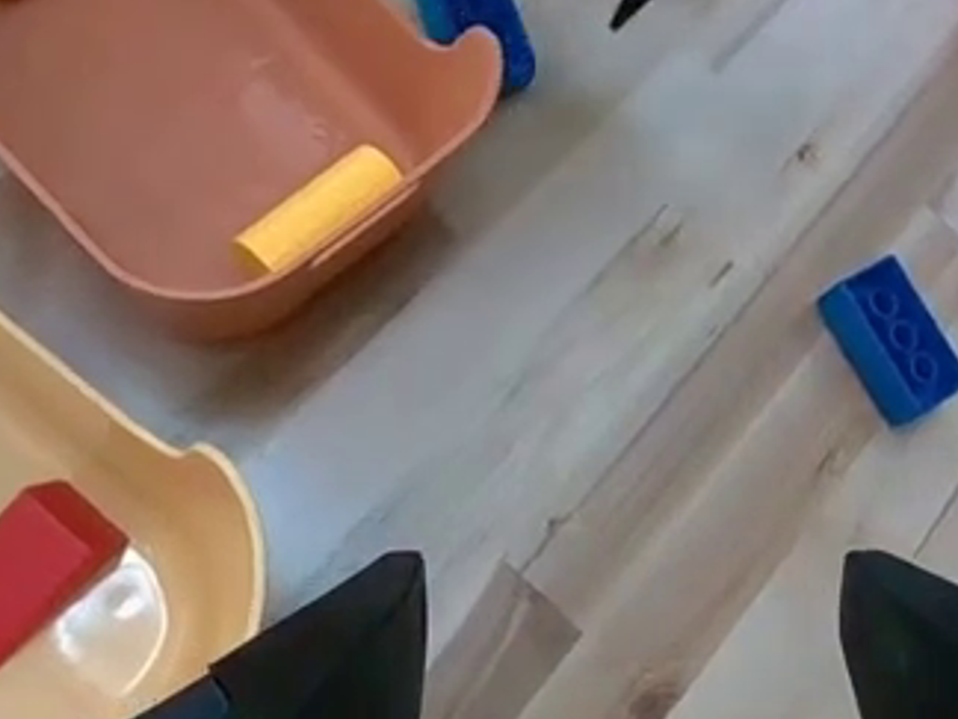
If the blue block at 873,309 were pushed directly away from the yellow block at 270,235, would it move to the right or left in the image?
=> right
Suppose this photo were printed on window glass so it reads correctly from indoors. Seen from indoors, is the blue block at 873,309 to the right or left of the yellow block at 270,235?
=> right
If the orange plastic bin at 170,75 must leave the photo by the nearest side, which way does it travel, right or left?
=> left
